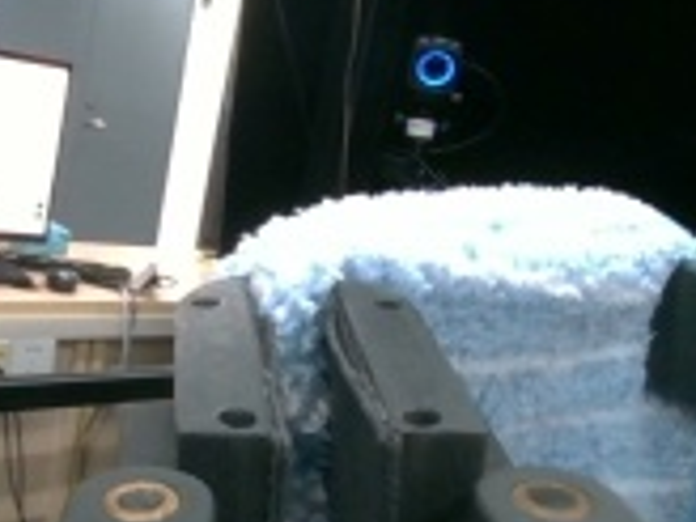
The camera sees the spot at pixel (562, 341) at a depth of 0.17 m.
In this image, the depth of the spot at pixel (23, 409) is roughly 1.14 m.
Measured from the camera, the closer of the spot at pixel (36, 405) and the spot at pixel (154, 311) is the spot at pixel (36, 405).
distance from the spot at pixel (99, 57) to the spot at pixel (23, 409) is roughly 4.35 m
